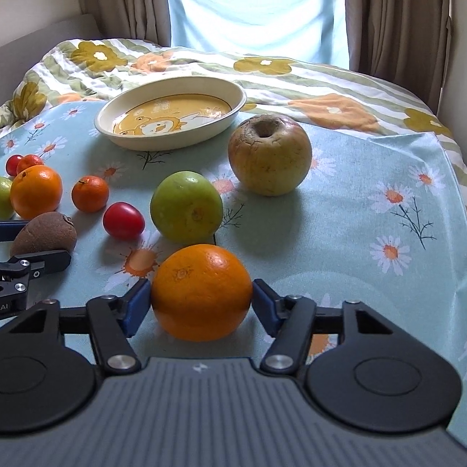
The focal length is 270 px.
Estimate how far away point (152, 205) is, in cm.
19.2
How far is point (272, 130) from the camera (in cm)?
19.9
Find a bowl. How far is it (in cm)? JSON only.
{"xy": [167, 114], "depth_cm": 34.7}
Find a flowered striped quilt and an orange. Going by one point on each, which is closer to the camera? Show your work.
Flowered striped quilt: pixel (326, 96), depth ≈ 74.5 cm
Orange: pixel (200, 295), depth ≈ 11.5 cm
Depths: 11.5 < 74.5
Closer: orange
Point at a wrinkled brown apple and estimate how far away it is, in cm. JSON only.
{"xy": [268, 148], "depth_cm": 18.7}
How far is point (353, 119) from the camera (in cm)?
63.2
